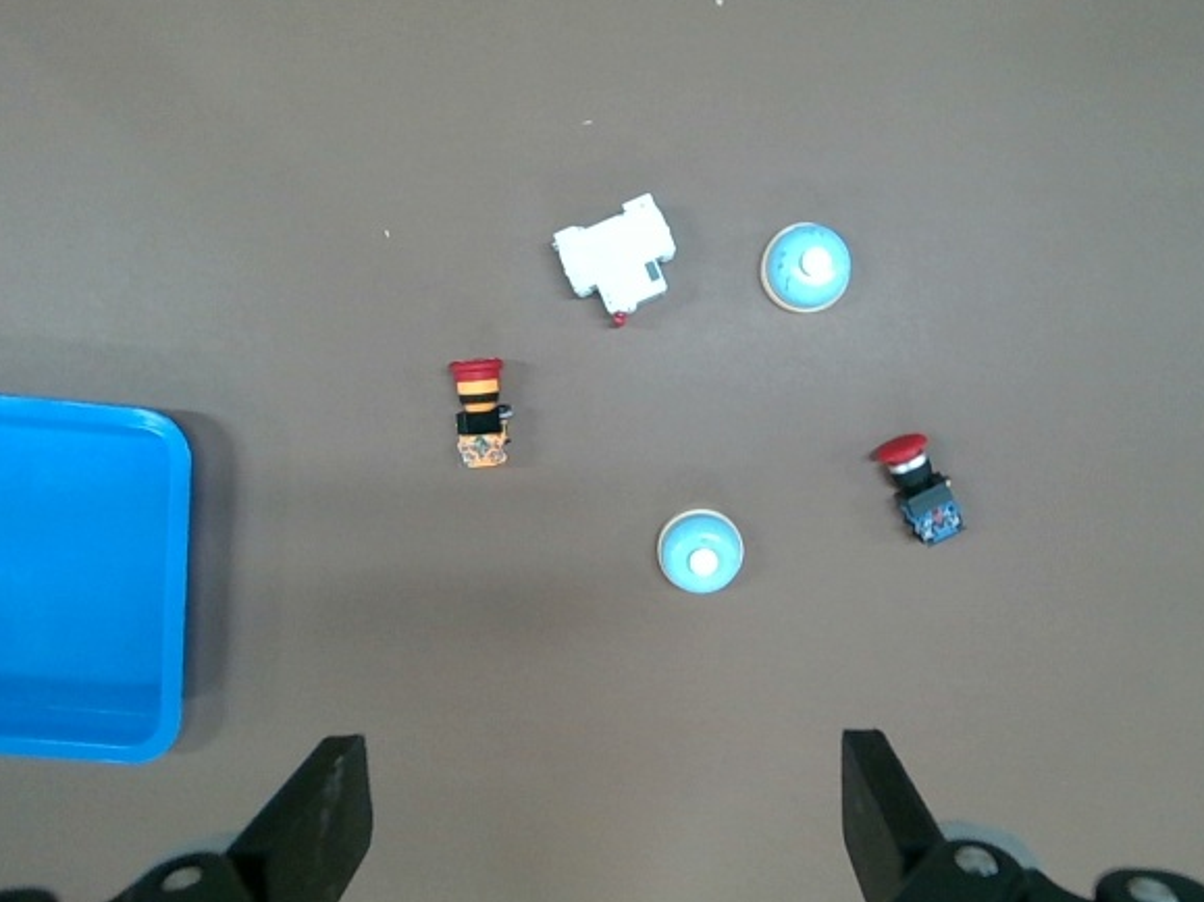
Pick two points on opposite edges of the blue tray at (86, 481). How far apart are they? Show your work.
Physical size ~ 26.2 cm
Edges: (89, 404), (89, 759)
Size in the image = 759 - 404 = 355 px
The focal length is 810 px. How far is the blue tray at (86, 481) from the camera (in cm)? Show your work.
Distance = focal length * physical size / size in the image = 810 * 26.2 / 355 = 59.8 cm
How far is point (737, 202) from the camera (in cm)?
58.9
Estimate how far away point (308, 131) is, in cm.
57.8
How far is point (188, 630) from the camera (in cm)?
61.0
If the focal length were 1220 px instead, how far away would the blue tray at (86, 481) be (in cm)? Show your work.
Distance = focal length * physical size / size in the image = 1220 * 26.2 / 355 = 90.0 cm
